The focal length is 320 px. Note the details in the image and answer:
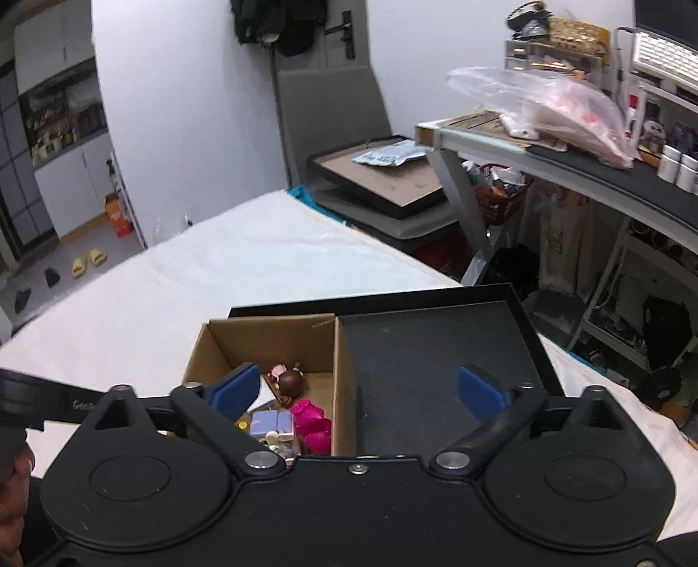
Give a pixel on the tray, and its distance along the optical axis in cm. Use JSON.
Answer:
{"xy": [436, 349], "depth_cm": 39.5}

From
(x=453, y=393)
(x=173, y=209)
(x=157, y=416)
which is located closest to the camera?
(x=157, y=416)

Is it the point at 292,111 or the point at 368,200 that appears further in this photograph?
the point at 292,111

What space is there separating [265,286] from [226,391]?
440 mm

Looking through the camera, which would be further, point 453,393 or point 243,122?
point 243,122

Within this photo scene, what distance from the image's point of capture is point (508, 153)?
36.7cm

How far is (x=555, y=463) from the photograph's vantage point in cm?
4.8

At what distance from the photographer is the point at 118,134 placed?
1.07 metres

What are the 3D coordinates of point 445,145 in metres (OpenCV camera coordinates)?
(0.131, -0.215, 0.447)

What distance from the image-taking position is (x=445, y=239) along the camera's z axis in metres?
0.83

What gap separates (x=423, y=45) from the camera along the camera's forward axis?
773mm

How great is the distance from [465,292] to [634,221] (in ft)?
1.35

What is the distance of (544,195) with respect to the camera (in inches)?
25.21

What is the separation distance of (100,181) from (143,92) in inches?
52.65

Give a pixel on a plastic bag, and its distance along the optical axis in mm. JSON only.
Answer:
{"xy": [545, 109], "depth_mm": 329}

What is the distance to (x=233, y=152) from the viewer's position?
1.51 m

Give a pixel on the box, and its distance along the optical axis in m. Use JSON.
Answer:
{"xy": [279, 336], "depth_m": 0.334}

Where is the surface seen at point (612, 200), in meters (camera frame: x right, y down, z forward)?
(0.294, -0.101, 0.281)

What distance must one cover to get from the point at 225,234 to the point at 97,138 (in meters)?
2.25

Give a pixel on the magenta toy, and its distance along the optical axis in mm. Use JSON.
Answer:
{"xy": [312, 423], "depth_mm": 271}

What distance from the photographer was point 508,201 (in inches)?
23.81
